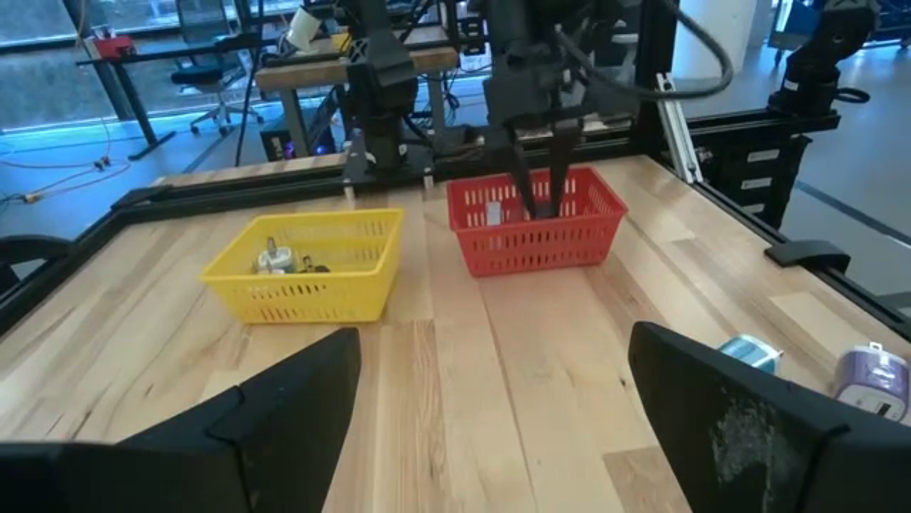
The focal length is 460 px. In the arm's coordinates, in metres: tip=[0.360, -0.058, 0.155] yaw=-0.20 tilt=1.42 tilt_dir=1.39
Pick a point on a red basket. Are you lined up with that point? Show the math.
Red basket: pixel (517, 247)
Where the gripper would land if it went straight down: below the picture
Gap right in the picture ≈ 0.028 m
Gap up in the picture ≈ 0.274 m
Picture right, in the arm's axes = (cos(yaw), sin(yaw)) = (cos(-0.20), sin(-0.20)) = (0.980, -0.199)
Picture up, in the arm's axes = (-sin(yaw), cos(yaw)) = (0.199, 0.980)
Move = gap right × picture right + gap up × picture up = 0.028 × (0.980, -0.199) + 0.274 × (0.199, 0.980) = (0.082, 0.263) m
Target = tip + move = (0.360, -0.058) + (0.082, 0.263) = (0.442, 0.205) m
Length of the move = √(0.082² + 0.263²) = 0.275 m
Lined up (within 0.02 m)? 0.275 ≥ 0.02, so no
